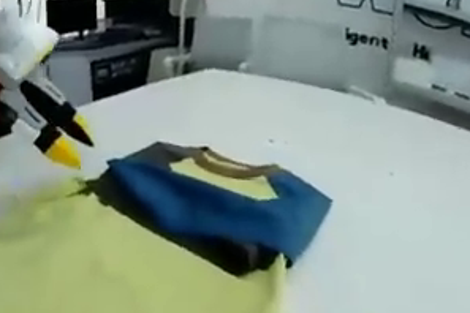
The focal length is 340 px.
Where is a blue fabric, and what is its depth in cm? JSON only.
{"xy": [187, 206], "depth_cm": 38.7}
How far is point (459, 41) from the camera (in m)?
1.80
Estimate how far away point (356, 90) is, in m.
1.43
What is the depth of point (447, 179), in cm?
50.6
